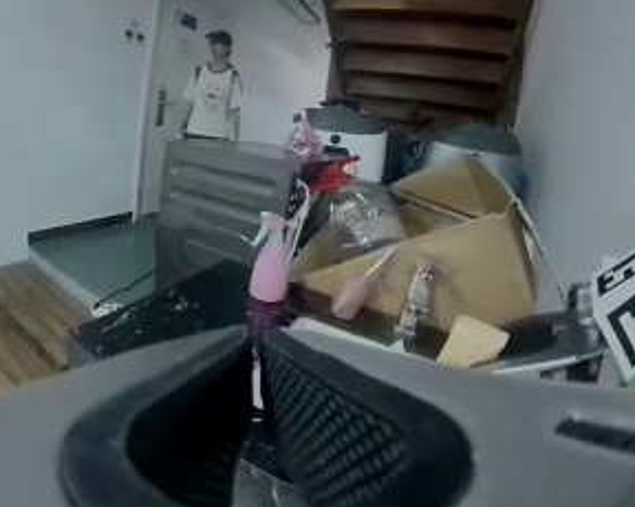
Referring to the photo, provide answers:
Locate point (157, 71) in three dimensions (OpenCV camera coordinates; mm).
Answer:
(-1297, -1469, 2237)

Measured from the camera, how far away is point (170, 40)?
2.234 meters

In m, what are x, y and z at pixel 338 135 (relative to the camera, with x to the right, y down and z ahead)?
(0.118, -0.590, 1.621)

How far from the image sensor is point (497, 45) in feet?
6.131

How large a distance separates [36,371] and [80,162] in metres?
1.454

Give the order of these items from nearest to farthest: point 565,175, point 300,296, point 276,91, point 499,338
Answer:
1. point 499,338
2. point 300,296
3. point 565,175
4. point 276,91

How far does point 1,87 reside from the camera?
1173 millimetres

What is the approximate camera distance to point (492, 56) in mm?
2030

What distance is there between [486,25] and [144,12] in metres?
2.537

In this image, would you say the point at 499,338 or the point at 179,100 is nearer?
the point at 499,338

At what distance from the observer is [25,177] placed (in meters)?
1.536

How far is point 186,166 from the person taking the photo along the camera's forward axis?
1.039 m

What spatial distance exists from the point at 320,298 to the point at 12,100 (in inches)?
79.12

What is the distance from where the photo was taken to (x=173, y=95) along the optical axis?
2501mm

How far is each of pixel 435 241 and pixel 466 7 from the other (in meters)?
1.822

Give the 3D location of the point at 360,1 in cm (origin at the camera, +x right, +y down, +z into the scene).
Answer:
(34.5, -160.2, 177.6)

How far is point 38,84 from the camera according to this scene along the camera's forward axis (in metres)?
1.381

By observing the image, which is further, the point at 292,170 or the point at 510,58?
the point at 510,58

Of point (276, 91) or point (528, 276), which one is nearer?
point (528, 276)

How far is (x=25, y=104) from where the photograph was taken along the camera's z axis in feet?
4.446

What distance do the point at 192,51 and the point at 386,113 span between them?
187.8cm

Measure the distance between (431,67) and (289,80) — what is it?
277.7cm

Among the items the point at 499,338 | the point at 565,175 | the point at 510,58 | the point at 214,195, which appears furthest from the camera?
the point at 510,58
